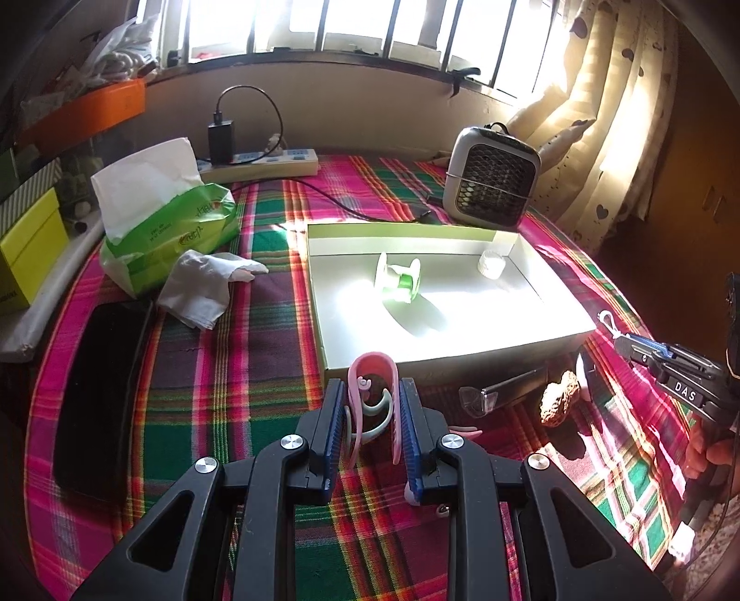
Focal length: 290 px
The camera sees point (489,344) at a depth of 21.7 centimeters.
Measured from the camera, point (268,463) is 6.7 centimeters away.
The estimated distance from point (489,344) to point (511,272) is 12.4 centimeters.
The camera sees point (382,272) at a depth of 22.1 centimeters.
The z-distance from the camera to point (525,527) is 4.9 centimeters.
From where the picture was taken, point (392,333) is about 21.0 centimeters away.
